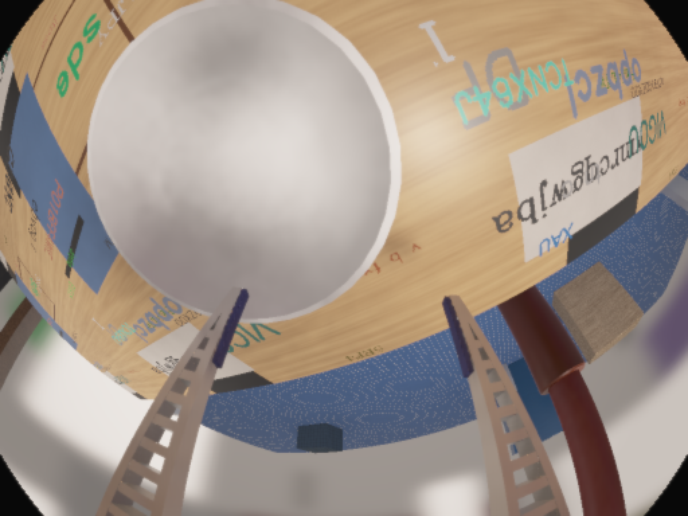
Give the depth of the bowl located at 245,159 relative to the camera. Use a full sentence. Measured from the camera, the bowl located at 245,159 is 8.8 cm away.
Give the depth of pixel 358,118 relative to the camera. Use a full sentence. Measured from the camera, pixel 358,118 is 6.6 cm away.
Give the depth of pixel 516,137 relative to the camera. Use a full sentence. Measured from the camera, pixel 516,137 is 8.4 cm away.
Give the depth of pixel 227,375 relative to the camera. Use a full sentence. Measured from the camera, pixel 227,375 is 20.3 cm away.
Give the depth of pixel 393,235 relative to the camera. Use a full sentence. Measured from the camera, pixel 393,235 is 11.5 cm away.
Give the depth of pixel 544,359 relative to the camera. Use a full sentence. Measured from the camera, pixel 544,359 is 26.1 cm away.
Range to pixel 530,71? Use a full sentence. Relative to the camera, pixel 530,71 sits at a depth of 6.4 cm.
